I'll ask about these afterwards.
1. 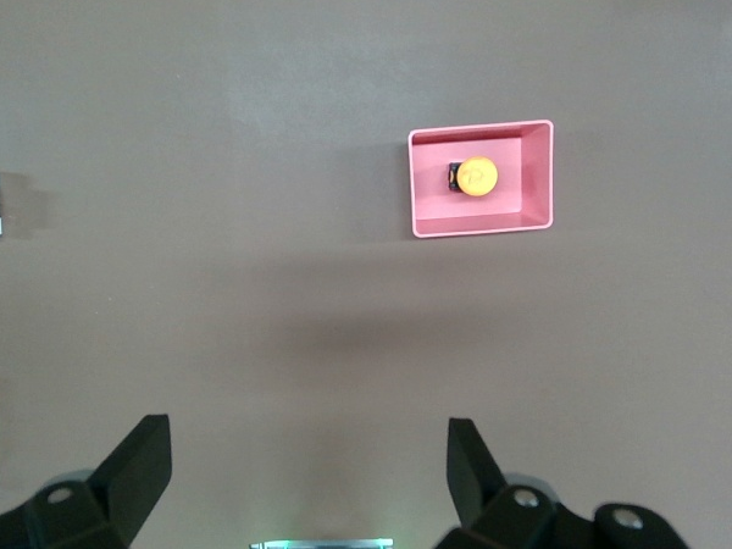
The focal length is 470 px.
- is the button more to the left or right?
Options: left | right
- right
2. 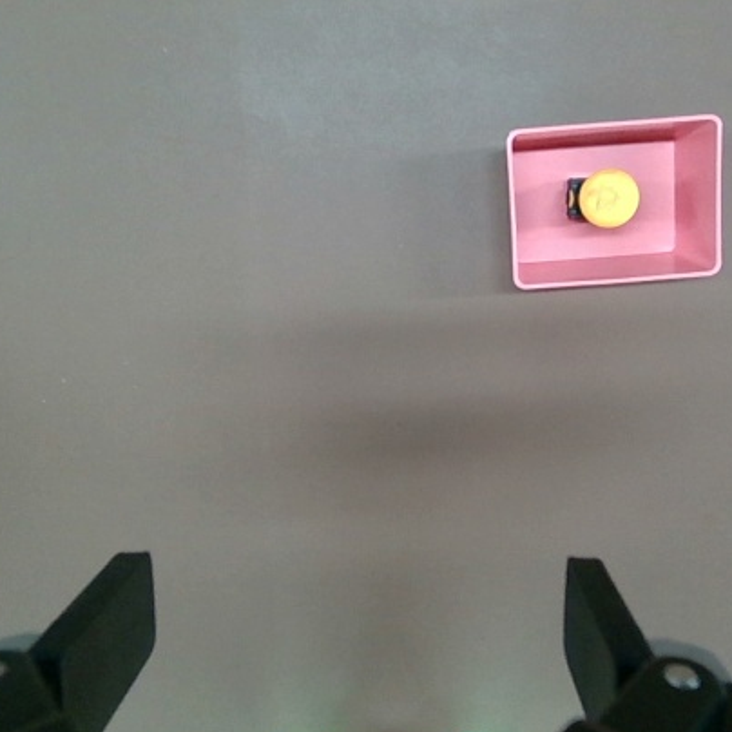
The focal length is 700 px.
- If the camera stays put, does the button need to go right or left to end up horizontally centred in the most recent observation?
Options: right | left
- left
